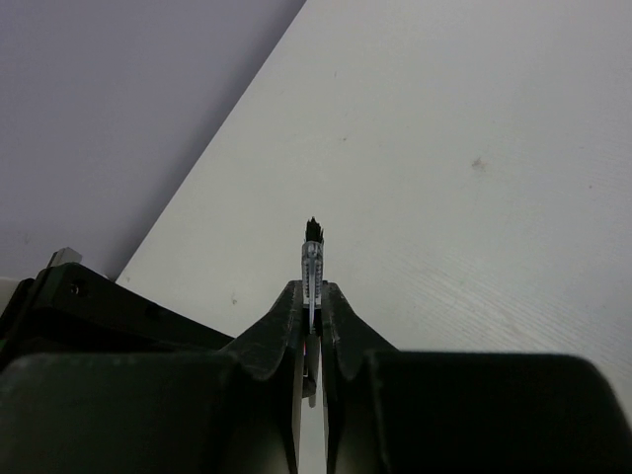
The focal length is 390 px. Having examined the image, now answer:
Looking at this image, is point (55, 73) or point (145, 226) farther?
point (145, 226)

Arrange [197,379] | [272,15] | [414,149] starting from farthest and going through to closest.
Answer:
[272,15] → [414,149] → [197,379]

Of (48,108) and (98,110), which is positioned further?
(98,110)

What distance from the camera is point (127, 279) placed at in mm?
696

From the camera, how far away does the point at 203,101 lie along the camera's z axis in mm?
732

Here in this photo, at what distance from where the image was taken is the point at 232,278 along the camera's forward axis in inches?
21.85

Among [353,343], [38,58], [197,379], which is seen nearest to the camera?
[197,379]

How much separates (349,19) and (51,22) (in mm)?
444

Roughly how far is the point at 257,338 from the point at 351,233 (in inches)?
15.45

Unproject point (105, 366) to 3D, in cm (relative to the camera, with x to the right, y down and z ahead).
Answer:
(-1.8, 1.2, 3.4)

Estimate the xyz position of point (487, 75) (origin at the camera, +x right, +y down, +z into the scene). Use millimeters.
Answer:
(208, -190, 459)

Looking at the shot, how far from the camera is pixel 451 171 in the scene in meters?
0.44

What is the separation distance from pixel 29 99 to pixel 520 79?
0.66 meters

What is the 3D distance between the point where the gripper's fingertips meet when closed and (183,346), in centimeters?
7.4

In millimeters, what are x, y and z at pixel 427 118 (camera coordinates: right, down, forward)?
(142, -146, 482)

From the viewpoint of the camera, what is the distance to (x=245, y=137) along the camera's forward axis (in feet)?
2.19

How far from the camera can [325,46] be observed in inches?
25.51

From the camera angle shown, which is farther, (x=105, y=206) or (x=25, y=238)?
(x=105, y=206)

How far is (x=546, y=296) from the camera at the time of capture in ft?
1.12

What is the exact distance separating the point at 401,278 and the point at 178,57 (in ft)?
1.78

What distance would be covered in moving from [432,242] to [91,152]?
1.858ft

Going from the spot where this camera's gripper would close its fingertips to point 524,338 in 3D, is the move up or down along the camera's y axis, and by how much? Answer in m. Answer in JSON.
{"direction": "down", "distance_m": 0.069}

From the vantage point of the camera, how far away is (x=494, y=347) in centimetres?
34.7

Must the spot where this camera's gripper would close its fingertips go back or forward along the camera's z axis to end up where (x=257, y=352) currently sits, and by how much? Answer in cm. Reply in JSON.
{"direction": "back", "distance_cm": 6.9}

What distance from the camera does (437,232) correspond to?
1.368ft

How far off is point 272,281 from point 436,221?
0.22 m

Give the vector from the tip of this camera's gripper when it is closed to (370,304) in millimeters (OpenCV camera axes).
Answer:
(64, 55, 278)
